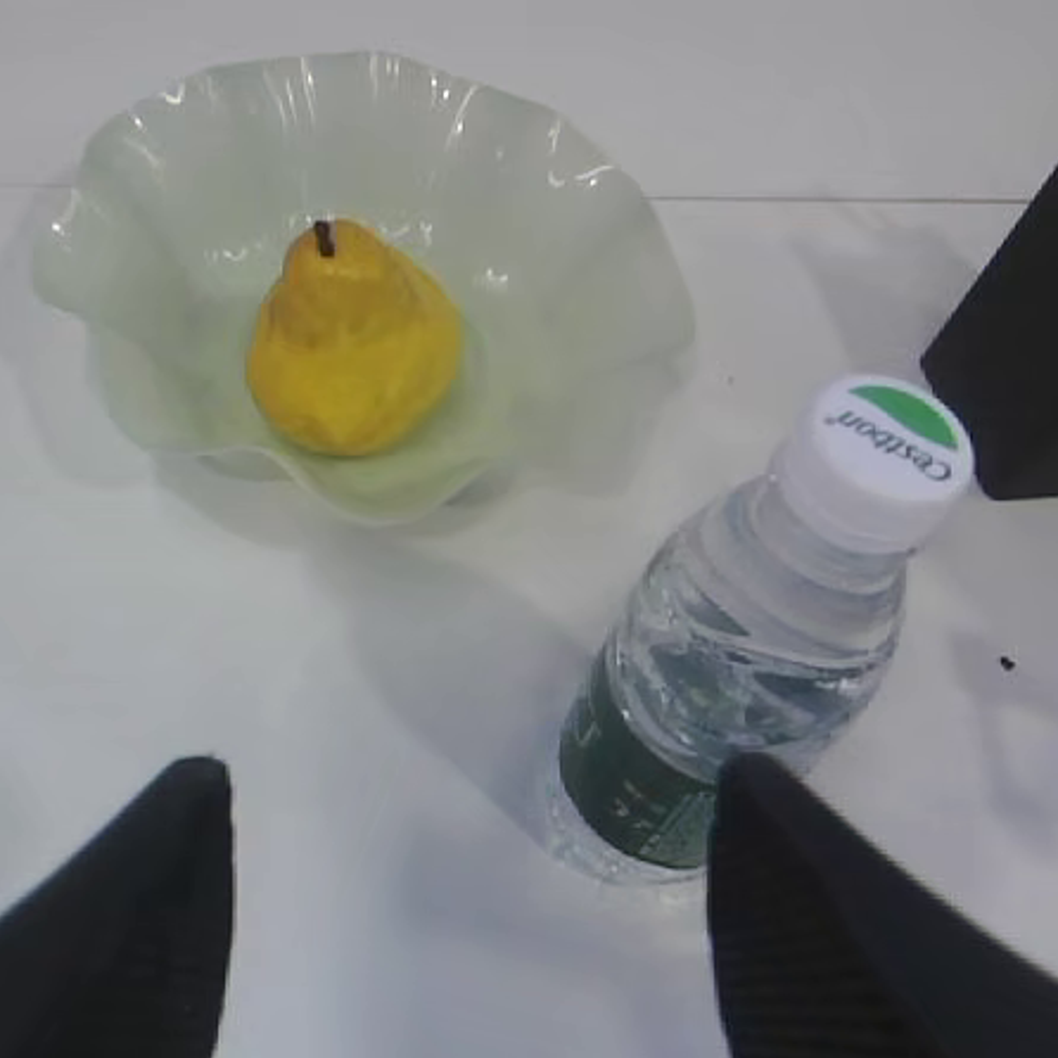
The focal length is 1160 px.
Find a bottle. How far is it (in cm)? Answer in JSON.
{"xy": [753, 639], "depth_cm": 24.3}
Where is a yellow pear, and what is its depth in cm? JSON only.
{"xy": [352, 361], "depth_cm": 36.6}
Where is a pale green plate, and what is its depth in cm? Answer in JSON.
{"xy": [200, 183], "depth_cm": 43.3}
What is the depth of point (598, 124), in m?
0.546
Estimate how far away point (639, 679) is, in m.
0.270
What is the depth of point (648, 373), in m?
0.393
